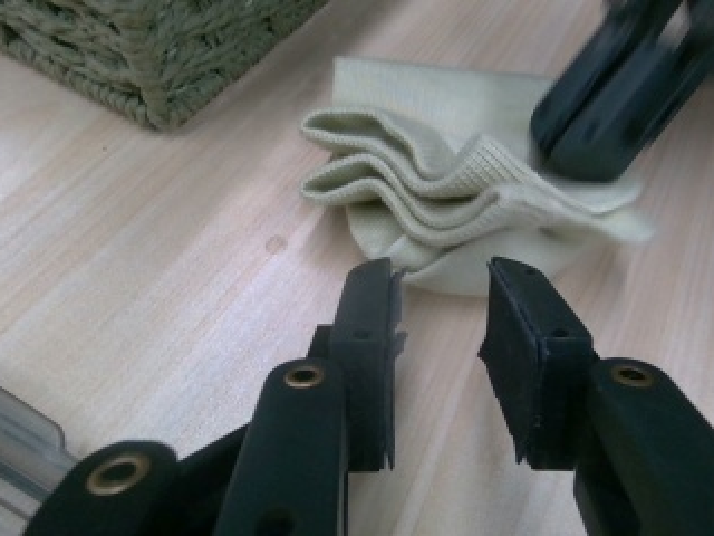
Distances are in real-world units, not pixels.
A straight line from point column 188, row 400 to point column 329, row 94 would be 11.5 cm long.
A straight line from point column 706, row 311 to point column 313, row 298 would be 12.5 cm long.
A straight line from point column 460, row 54 to point column 422, row 450 would be 15.8 cm long.
The camera is separated from point column 706, row 311 by 14.7 cm.
